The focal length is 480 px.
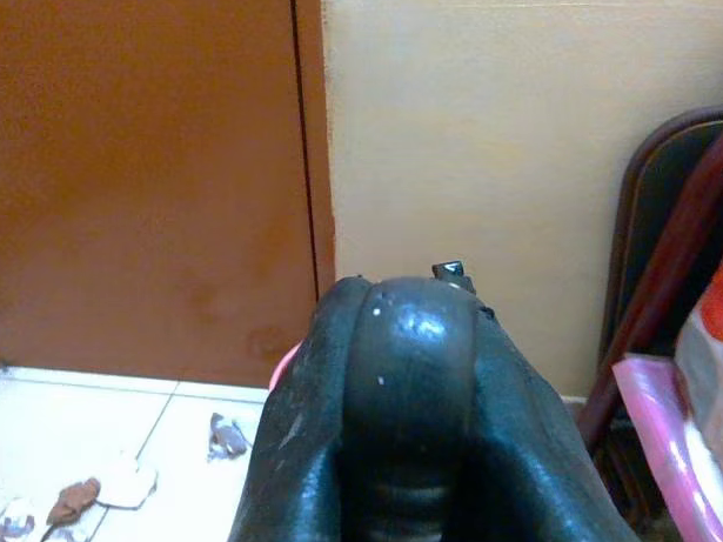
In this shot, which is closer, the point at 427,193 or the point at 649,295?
the point at 649,295

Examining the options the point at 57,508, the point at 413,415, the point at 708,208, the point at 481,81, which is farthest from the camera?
the point at 57,508

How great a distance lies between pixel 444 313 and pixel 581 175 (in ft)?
2.25

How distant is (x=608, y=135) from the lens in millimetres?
627

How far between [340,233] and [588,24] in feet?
1.45

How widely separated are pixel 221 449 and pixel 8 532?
13.75 inches

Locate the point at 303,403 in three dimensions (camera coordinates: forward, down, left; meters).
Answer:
(0.064, 0.017, 0.007)

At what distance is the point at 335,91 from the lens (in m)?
0.65

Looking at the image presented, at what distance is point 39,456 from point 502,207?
3.171 feet

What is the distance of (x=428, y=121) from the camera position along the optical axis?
0.65 m

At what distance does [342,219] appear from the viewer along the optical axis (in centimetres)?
77.2

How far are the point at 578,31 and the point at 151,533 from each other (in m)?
1.00

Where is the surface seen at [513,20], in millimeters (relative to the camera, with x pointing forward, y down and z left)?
(565, -298, -181)

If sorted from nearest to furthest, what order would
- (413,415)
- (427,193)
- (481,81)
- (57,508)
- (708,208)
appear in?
(413,415)
(708,208)
(481,81)
(427,193)
(57,508)

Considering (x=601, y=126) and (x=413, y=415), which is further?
(x=601, y=126)

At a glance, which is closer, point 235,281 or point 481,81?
point 481,81

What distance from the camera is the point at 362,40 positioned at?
0.60 m

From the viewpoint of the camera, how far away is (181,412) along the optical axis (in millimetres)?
1001

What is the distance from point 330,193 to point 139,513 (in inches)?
25.78

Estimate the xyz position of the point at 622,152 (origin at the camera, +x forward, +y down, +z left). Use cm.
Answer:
(63.6, -15.9, -35.0)

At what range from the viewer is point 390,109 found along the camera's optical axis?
2.138ft

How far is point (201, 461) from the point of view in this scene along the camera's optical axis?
0.92 meters

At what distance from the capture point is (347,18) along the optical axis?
0.59 m
